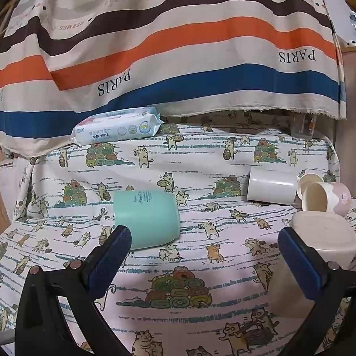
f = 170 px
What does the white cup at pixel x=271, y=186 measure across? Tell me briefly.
Close to 0.075 m.
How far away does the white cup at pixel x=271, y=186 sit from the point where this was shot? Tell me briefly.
0.364 m, roughly.
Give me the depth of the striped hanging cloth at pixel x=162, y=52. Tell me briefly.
It's roughly 0.341 m from the lens.
